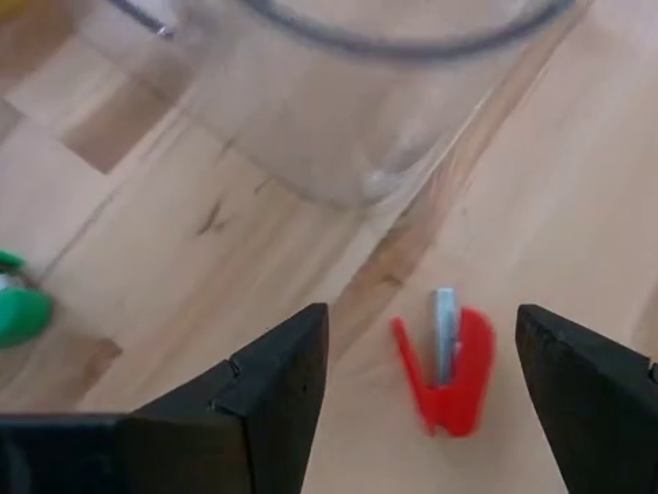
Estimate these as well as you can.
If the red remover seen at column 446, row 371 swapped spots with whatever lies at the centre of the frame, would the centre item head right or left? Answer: right
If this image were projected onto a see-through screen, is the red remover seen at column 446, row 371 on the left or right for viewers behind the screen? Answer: left
